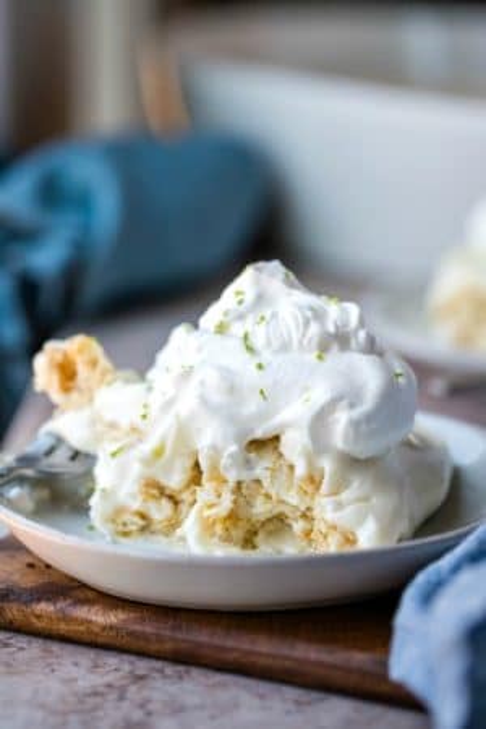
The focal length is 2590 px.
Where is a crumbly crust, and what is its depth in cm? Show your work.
Pixel: (72, 371)
Endpoints: (34, 384), (107, 358)
Size in the image = √((107 - 34)² + (384 - 358)²) = 77 px
Physical size ≈ 2.5 cm
Distance = focal length · physical size / size in the image = 2590 · 2.5 / 77 = 84.1 cm
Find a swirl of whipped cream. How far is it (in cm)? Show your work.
Pixel: (281, 375)
Endpoints: (157, 362), (413, 391)
Size in the image = √((413 - 157)² + (391 - 362)²) = 258 px
Physical size ≈ 7.7 cm
Distance = focal length · physical size / size in the image = 2590 · 7.7 / 258 = 77.3 cm
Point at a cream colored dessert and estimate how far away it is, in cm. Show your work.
Pixel: (251, 430)
Endpoints: (38, 387), (446, 452)
Size in the image = √((446 - 38)² + (452 - 387)²) = 413 px
Physical size ≈ 12.4 cm
Distance = focal length · physical size / size in the image = 2590 · 12.4 / 413 = 77.8 cm
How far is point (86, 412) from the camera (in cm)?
83.4
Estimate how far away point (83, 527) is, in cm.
81.4
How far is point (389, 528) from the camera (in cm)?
76.5
